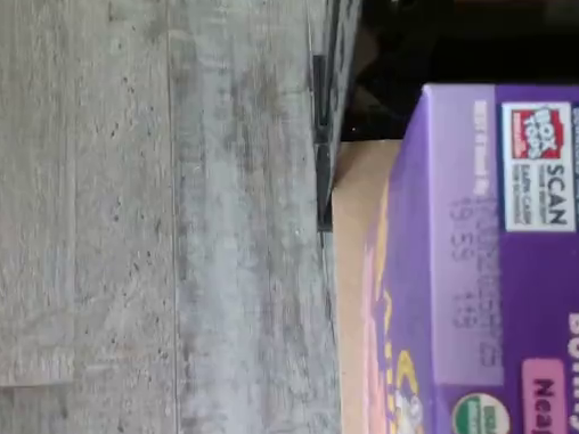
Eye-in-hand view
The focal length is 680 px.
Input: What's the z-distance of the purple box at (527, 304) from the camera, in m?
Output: The estimated depth of the purple box at (527, 304) from the camera is 0.124 m.
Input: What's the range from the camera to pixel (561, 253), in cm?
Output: The distance from the camera to pixel (561, 253) is 12.6 cm.
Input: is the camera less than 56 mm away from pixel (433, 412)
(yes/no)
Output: No
